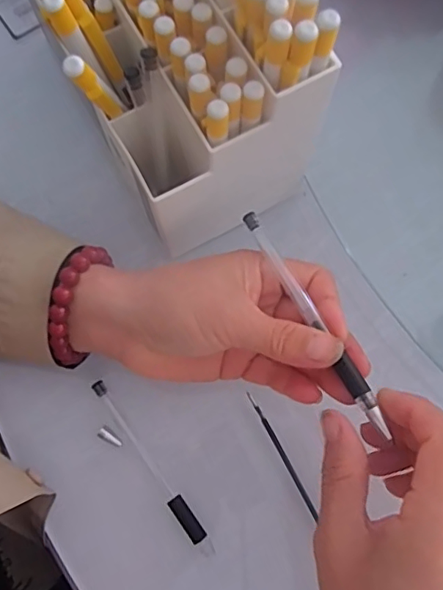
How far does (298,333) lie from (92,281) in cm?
10.8

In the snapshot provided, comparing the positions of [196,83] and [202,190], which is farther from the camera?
[202,190]

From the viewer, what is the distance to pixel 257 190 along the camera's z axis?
0.329m

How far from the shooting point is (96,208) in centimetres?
37.7

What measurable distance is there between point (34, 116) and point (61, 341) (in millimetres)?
193

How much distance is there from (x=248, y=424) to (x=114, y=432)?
8.2cm

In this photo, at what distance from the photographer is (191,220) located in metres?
0.318

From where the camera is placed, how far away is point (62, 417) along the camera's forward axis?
33.6 cm

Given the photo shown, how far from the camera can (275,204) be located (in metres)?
0.377

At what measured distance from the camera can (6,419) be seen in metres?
0.340

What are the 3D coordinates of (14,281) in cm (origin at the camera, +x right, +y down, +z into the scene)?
(-10.9, -0.7, 28.6)

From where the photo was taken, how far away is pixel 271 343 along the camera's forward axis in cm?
26.0

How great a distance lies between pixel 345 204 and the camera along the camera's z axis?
556 mm

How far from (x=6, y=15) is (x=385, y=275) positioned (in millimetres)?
403

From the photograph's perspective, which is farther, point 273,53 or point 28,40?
point 28,40

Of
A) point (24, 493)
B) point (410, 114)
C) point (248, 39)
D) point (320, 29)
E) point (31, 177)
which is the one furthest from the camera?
point (410, 114)

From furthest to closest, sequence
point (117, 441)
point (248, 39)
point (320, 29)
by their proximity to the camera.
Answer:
point (117, 441), point (248, 39), point (320, 29)

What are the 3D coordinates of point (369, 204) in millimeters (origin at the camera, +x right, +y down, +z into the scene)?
(147, -90, 544)

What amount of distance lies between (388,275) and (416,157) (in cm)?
11.6

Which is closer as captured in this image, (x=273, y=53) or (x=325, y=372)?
(x=273, y=53)

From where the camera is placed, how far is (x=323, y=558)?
233 millimetres

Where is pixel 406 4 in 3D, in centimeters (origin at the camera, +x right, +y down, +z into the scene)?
(14.4, -22.5, 42.6)

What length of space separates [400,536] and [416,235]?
0.373m
